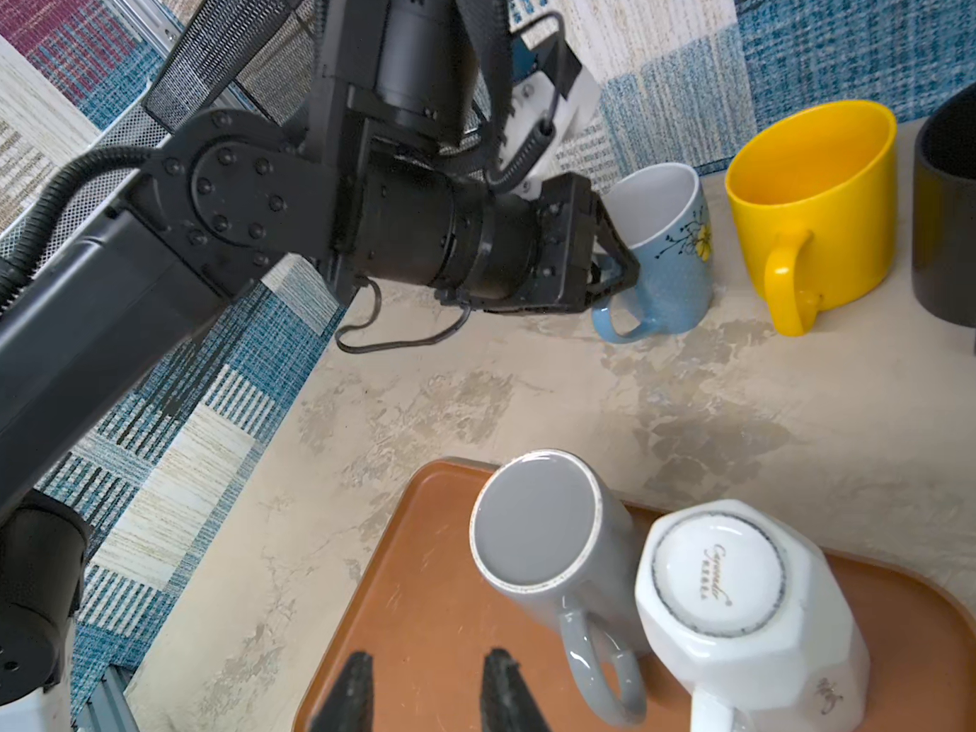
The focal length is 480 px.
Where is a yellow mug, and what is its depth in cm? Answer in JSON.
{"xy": [814, 172], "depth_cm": 31.5}
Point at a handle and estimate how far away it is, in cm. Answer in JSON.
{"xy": [621, 708], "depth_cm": 22.3}
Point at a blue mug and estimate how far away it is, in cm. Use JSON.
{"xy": [655, 201], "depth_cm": 36.6}
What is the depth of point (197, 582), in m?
0.66
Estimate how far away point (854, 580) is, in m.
0.24
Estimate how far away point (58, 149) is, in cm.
61.6
